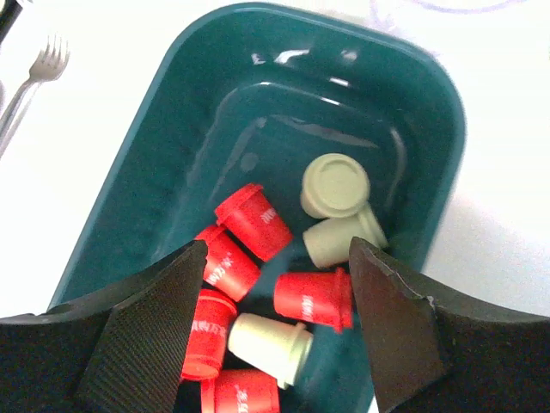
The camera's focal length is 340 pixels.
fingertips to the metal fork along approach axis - 17.5 cm
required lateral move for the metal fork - left
